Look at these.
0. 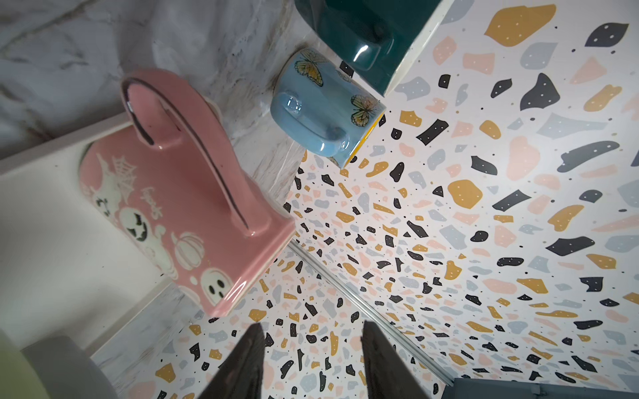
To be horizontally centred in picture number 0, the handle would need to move right.
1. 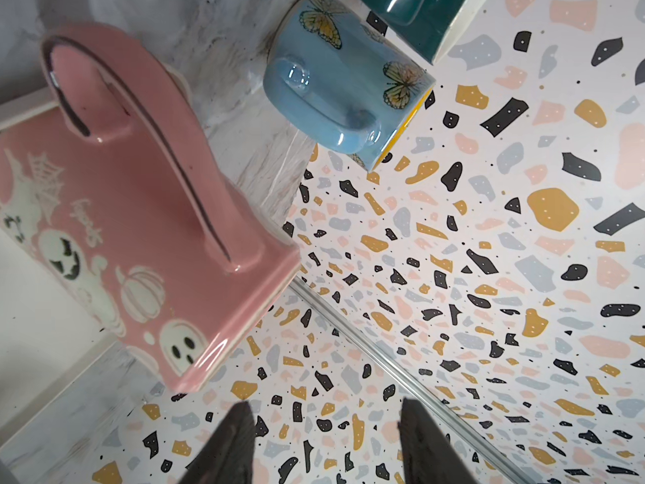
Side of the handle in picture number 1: left.
